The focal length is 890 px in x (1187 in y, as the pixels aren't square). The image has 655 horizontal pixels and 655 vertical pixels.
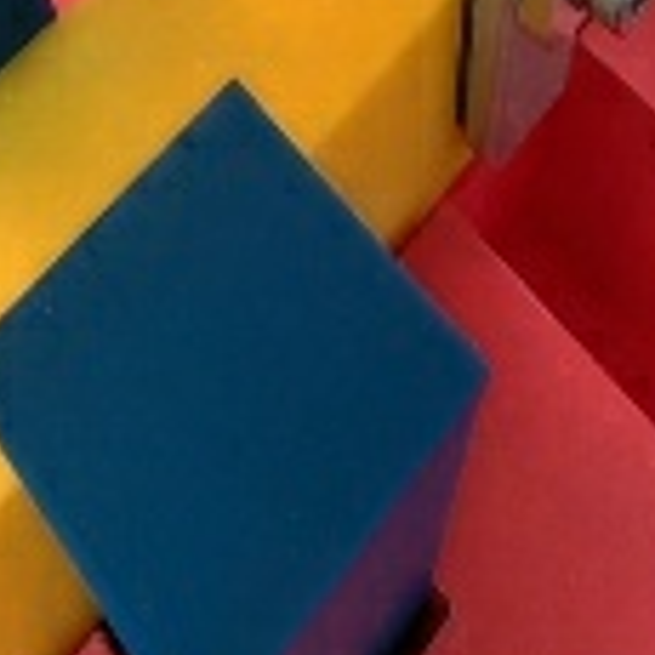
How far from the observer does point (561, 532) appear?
121 millimetres

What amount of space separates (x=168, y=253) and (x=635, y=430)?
78 millimetres

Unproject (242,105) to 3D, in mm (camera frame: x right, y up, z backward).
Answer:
(-7, 15, -78)

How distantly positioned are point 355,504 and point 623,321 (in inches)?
4.94

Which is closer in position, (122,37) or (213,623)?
(213,623)

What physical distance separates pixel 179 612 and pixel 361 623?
0.02 meters

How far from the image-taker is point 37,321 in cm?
7.2

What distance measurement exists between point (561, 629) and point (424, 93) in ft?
0.18

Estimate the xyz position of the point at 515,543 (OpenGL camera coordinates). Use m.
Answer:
(0.025, -0.021, -0.120)

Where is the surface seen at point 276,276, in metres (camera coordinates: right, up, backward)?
(-0.004, 0.003, -0.073)

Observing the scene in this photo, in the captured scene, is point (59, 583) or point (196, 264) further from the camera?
point (59, 583)

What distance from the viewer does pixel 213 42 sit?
0.11 meters

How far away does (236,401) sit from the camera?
7.0cm

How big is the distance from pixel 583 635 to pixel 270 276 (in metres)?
0.07

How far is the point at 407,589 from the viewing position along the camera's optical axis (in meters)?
0.10

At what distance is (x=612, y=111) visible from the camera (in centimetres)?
15.0

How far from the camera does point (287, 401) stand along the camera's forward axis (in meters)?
0.07

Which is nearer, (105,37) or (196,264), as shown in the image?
(196,264)

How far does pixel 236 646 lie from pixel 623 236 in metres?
0.12

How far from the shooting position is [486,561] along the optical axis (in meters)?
0.12

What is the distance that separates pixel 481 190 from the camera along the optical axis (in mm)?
163
